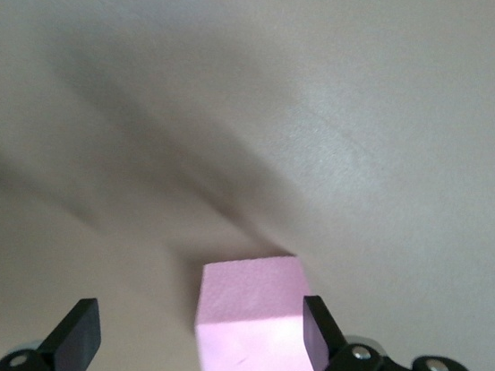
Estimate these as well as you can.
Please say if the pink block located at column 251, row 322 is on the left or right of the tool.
Right

